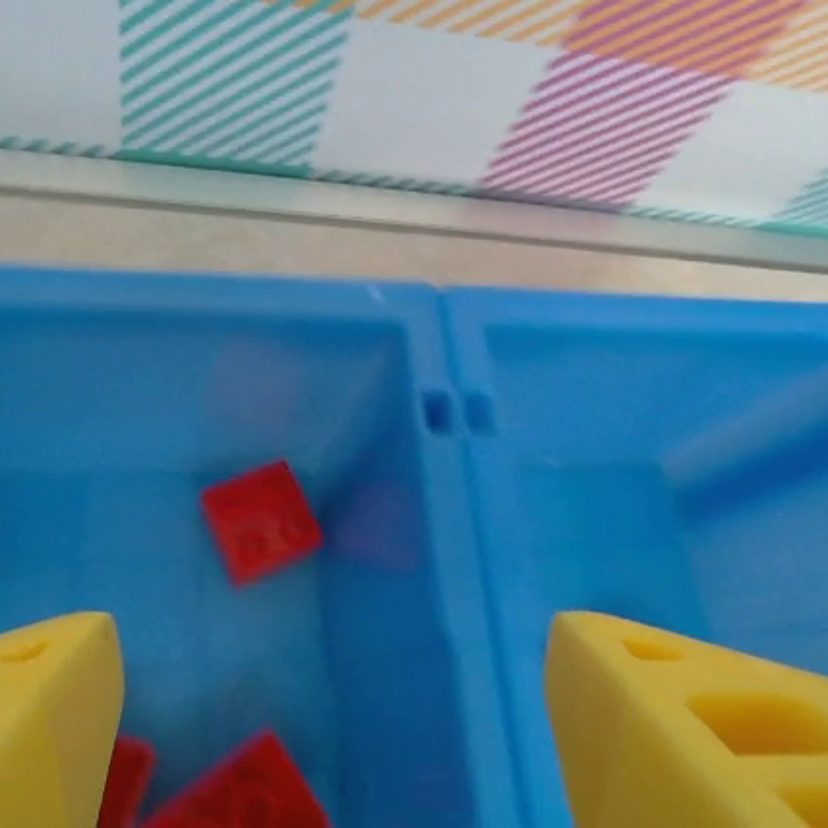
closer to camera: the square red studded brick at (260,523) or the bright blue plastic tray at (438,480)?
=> bright blue plastic tray
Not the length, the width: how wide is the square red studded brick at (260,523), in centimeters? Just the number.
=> 3.5
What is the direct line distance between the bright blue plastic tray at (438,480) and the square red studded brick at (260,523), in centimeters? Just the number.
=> 9.8
